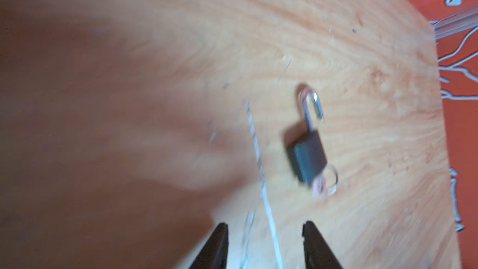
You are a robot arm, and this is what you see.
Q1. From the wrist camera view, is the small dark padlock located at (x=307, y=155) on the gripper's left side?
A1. No

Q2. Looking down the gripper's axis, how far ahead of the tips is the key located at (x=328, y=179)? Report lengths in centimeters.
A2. 6.5 centimeters

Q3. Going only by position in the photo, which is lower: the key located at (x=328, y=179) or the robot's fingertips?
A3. The robot's fingertips

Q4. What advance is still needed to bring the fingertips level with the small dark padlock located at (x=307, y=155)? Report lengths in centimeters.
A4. 4.9 centimeters

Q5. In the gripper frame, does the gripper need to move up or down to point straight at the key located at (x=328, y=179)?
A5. Down

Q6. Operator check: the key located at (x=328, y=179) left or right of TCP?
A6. Right

